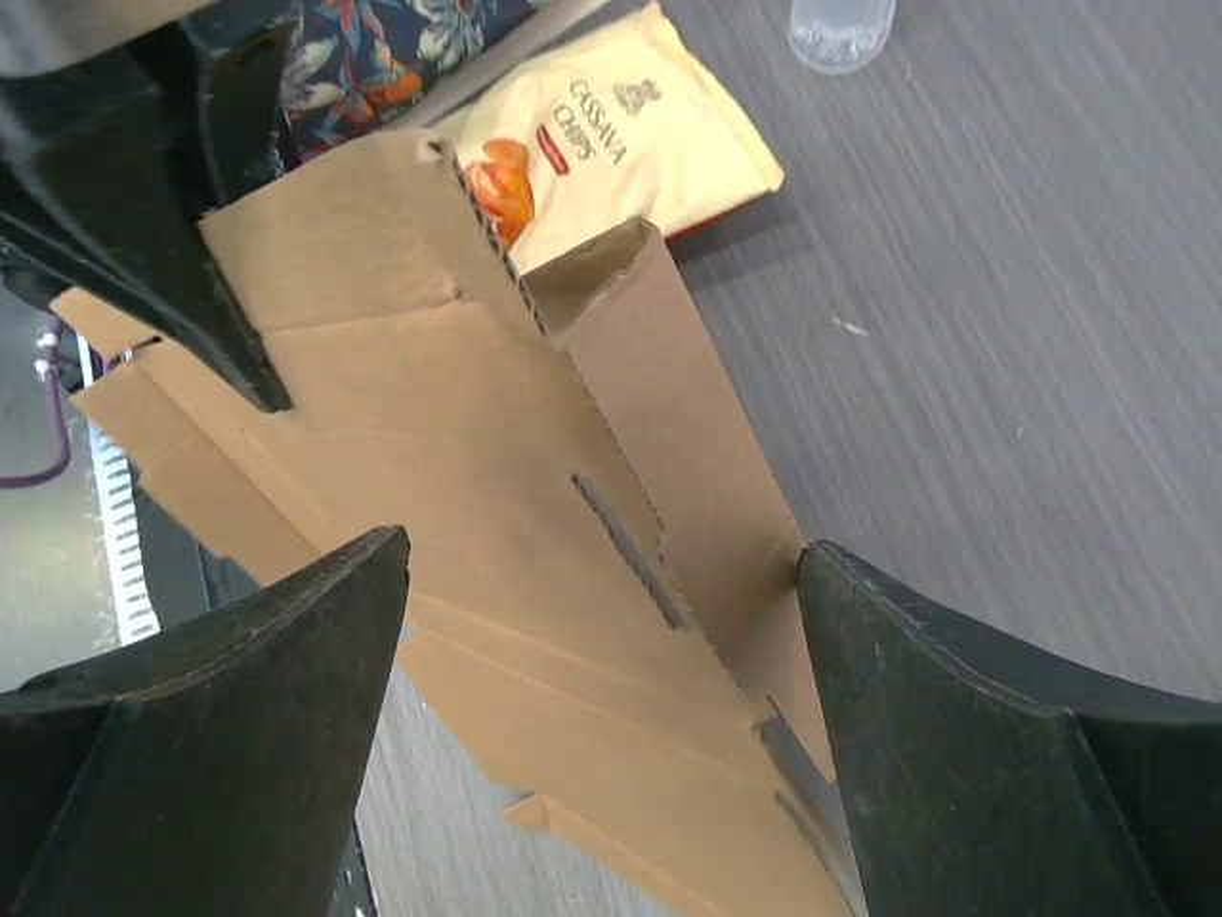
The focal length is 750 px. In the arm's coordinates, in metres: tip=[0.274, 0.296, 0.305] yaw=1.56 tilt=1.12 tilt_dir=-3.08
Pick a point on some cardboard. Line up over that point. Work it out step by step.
Cardboard: pixel (548, 425)
Going straight down, the gripper lands at: (600, 548)
Offset right in the image ≈ -0.006 m
Offset up in the image ≈ 0.020 m
Image right, in the arm's axes = (cos(yaw), sin(yaw)) = (cos(1.56), sin(1.56)) = (0.011, 1.000)
Image up, in the arm's axes = (-sin(yaw), cos(yaw)) = (-1.000, 0.011)
Move = offset right × image right + offset up × image up = -0.006 × (0.011, 1.000) + 0.020 × (-1.000, 0.011) = (-0.020, -0.006) m
Target = tip + move = (0.274, 0.296) + (-0.020, -0.006) = (0.254, 0.290) m
Length of the move = √((-0.020)² + (-0.006)²) = 0.021 m
Lined up already (within 0.02 m)? 0.021 ≥ 0.02, so no
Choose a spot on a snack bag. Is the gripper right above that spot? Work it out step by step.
Snack bag: pixel (608, 128)
Going straight down, the gripper lands at: (600, 548)
Offset right in the image ≈ -0.035 m
Offset up in the image ≈ 0.280 m
Image right, in the arm's axes = (cos(yaw), sin(yaw)) = (cos(1.56), sin(1.56)) = (0.011, 1.000)
Image up, in the arm's axes = (-sin(yaw), cos(yaw)) = (-1.000, 0.011)
Move = offset right × image right + offset up × image up = -0.035 × (0.011, 1.000) + 0.280 × (-1.000, 0.011) = (-0.280, -0.032) m
Target = tip + move = (0.274, 0.296) + (-0.280, -0.032) = (-0.006, 0.264) m
Length of the move = √((-0.280)² + (-0.032)²) = 0.282 m
Lined up (within 0.02 m)? 0.282 ≥ 0.02, so no
